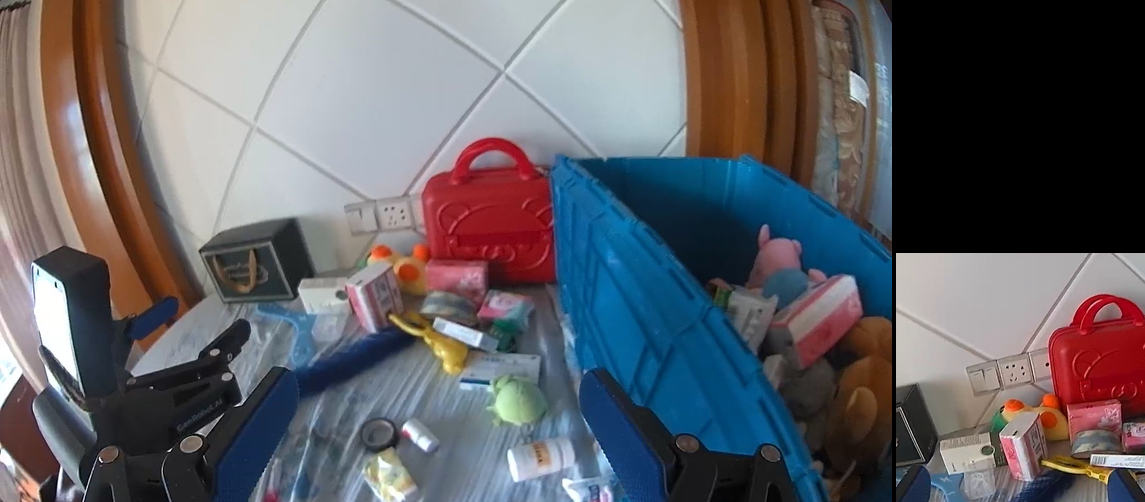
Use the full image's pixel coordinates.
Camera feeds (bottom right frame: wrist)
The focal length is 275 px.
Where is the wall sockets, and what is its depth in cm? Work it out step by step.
Location: (1009, 371)
Opposite edges: (1000, 374), (1030, 367)
Apparent size = √((1030 − 1000)² + (374 − 367)²) = 31 px
Physical size ≈ 8.2 cm
Depth = focal length × physical size ÷ apparent size = 275 × 8.2 ÷ 31 = 72.7 cm
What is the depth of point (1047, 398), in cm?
65.0
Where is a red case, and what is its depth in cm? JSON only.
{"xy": [1111, 371], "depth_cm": 57.4}
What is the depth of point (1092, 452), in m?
0.51
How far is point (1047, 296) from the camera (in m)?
0.66
